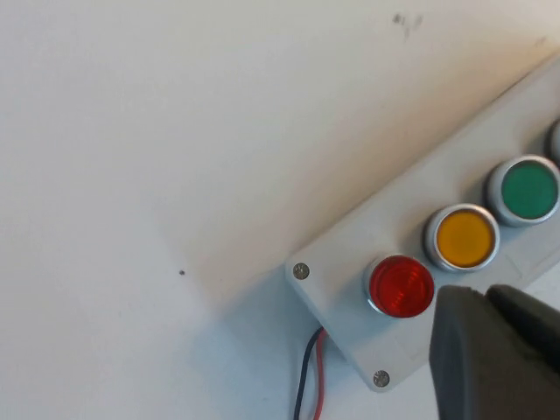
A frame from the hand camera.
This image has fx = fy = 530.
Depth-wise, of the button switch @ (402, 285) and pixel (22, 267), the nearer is the button switch @ (402, 285).
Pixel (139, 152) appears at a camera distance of 12 inches.
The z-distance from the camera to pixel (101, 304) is 12 inches.
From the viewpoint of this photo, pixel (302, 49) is 12 inches away.
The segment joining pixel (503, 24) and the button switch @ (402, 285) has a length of 7 inches.
